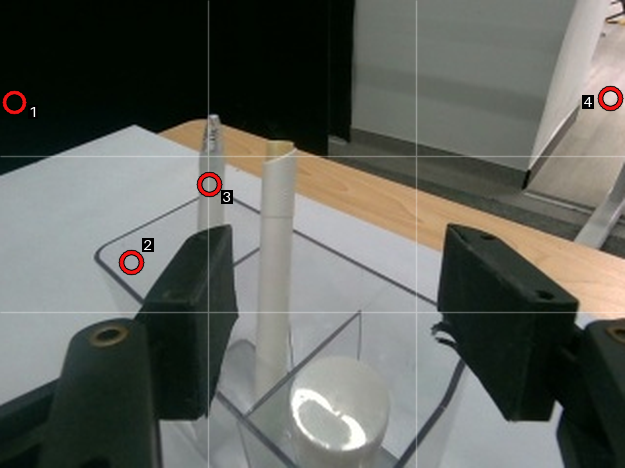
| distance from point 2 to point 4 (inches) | 107.7 |
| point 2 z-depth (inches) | 6.6 |
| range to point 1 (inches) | 27.0 |
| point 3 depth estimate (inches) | 7.2 |
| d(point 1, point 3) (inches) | 27.7 |
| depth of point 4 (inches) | 88.4 |
